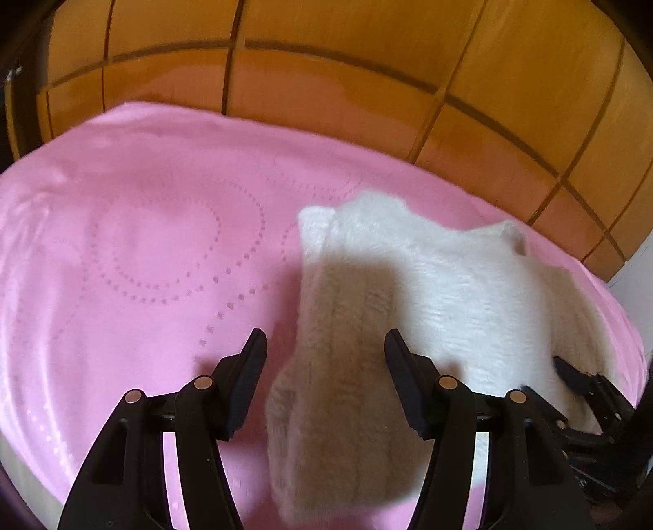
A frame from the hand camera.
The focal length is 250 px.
What's the camera's distance to pixel x=322, y=321? Answer in a sentence.
=> It's 12.8 centimeters away.
Where in the image do you see a pink bedcover, and how far from the camera (in cm)?
=> x=143, y=253, 13.5 centimeters
I need to know which is nearer the camera, the white knitted sweater at x=428, y=285 or pixel x=440, y=360. Answer in a sentence.
=> That's pixel x=440, y=360.
